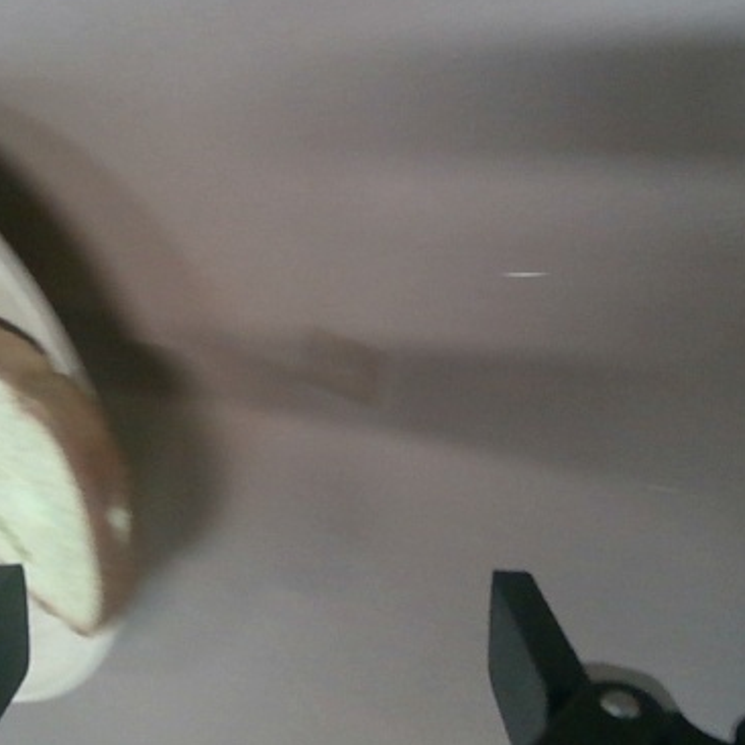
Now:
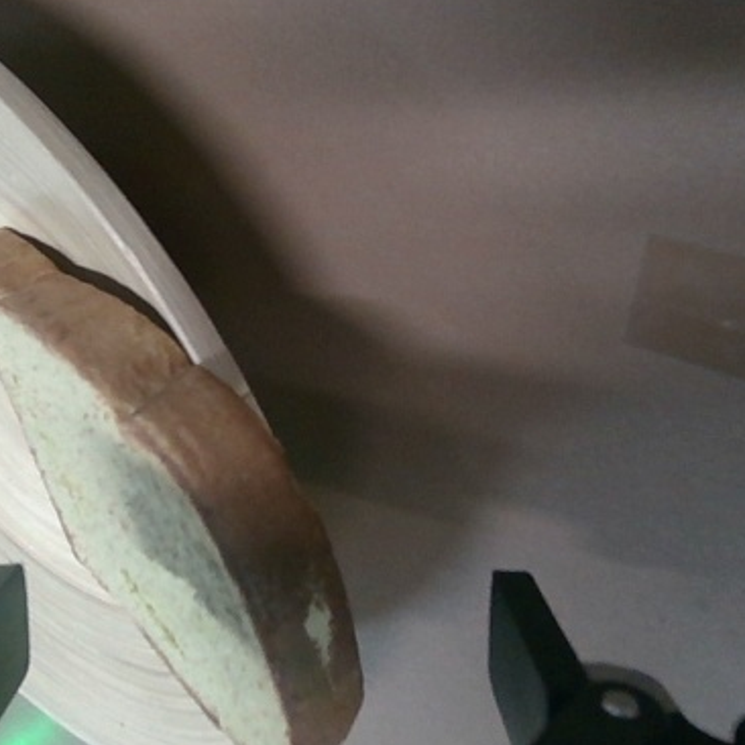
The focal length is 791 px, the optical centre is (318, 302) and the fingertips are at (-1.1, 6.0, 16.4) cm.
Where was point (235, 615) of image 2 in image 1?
[75, 514]
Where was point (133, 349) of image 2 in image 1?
[26, 364]
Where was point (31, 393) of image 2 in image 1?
out of view
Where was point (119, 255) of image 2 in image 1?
[16, 307]
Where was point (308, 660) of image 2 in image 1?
[115, 540]
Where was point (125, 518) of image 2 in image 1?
[7, 469]
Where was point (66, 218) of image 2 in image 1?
out of view
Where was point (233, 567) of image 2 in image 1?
[79, 482]
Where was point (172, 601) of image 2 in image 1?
[31, 523]
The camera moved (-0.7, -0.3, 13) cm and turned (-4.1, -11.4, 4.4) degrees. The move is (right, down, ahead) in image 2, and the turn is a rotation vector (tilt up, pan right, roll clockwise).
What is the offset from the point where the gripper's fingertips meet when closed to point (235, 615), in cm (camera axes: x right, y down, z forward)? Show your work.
In image 1: (75, 514)
Lens distortion: small
With the camera's turn undone = (75, 514) rotated by (4.1, 11.4, -4.4) degrees = (256, 459)
Shift in y = 459 - 615 = -156 px
Pixels from centre = 459 - 302 = 157 px
Depth = (focal length * move down - pixels from centre * move ahead) / shift = (791 * (-0.3) - 157 * 13) / (-156) = (-237.3 - 2041) / (-156) = -2278.3 / (-156) = 14.6 cm
Right of the camera = (x - centre x) * depth / focal length = (235 - 318) * 14.6 / 791 = -1.5 cm
Down from the camera = (y - centre y) * depth / focal length = (615 - 302) * 14.6 / 791 = 5.8 cm
Offset = (right, down, depth) - fingertips = (-1.5, 5.8, 14.6) - (-1.1, 6.0, 16.4) = (-0.4, -0.2, -1.8) cm
Is that point where the fingertips would close? yes
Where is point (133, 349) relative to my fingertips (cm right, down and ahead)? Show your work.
In image 1: (26, 364)
Lens distortion: small
With the camera's turn undone = (26, 364) rotated by (4.1, 11.4, -4.4) degrees = (198, 321)
Shift in x = 198 - 133 = 65 px
Pixels from centre = 198 - 318 = -120 px
Depth = (focal length * move right - pixels from centre * move ahead) / shift = (791 * (-0.7) - (-120) * 13) / 65 = (-553.7 - (-1560)) / 65 = 1006.3 / 65 = 15.5 cm
Right of the camera = (x - centre x) * depth / focal length = (133 - 318) * 15.5 / 791 = -3.6 cm
Down from the camera = (y - centre y) * depth / focal length = (349 - 302) * 15.5 / 791 = 0.9 cm
Offset = (right, down, depth) - fingertips = (-3.6, 0.9, 15.5) - (-1.1, 6.0, 16.4) = (-2.5, -5.1, -0.9) cm
Is that point where the fingertips would close? no
